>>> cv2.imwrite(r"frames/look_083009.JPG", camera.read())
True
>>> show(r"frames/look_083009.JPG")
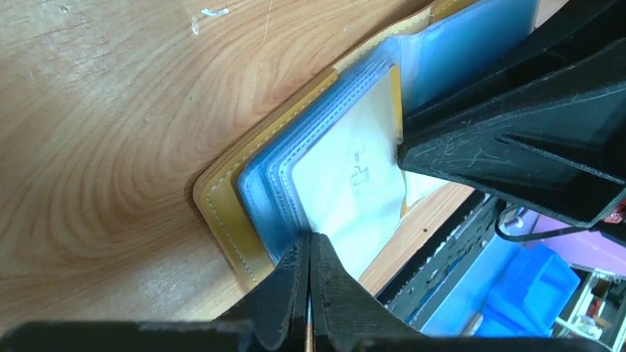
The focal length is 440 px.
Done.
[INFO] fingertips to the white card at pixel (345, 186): 2 cm
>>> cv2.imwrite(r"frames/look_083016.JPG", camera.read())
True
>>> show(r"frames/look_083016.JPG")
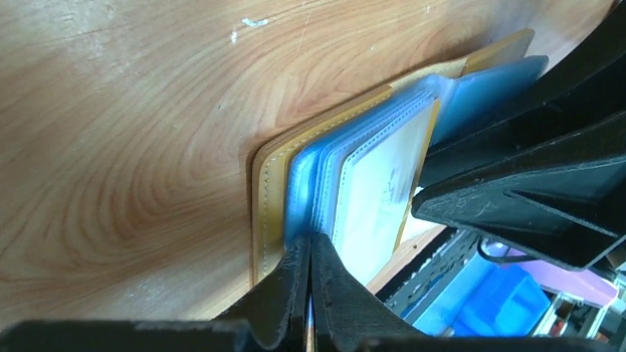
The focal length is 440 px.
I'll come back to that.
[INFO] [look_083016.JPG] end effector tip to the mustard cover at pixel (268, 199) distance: 3 cm
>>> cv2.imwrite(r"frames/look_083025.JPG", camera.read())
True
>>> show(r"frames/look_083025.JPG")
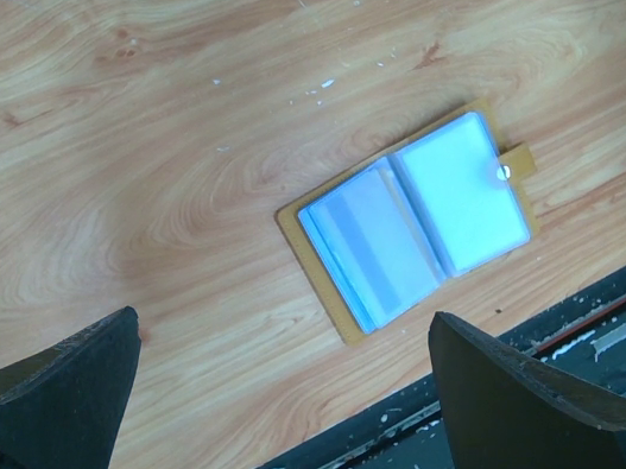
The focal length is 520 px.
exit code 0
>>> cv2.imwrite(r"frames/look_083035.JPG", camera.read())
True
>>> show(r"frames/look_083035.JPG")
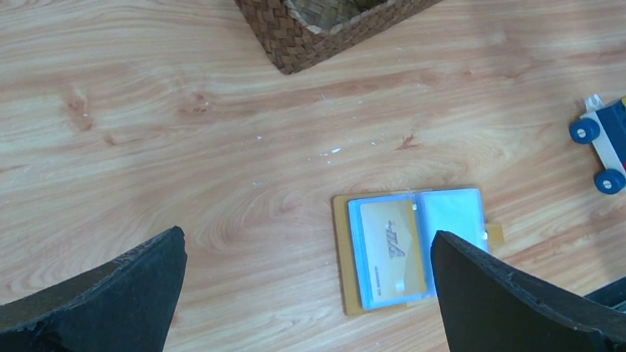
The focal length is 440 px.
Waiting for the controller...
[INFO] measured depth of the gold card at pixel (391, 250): 38 cm
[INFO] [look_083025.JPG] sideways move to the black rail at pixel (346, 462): Right by 4 cm
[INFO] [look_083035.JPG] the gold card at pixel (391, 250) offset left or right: Right by 7 cm
